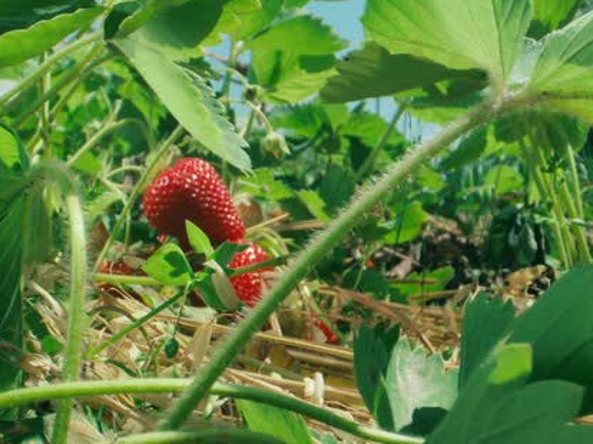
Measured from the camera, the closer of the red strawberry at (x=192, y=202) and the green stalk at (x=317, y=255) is the green stalk.
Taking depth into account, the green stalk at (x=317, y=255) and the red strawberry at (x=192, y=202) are 0.229 m apart.
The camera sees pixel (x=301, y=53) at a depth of 0.632 m.
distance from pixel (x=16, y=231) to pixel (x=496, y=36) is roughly 0.131 m
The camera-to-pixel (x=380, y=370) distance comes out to 0.309 m.
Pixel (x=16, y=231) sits 0.355 m from the camera.
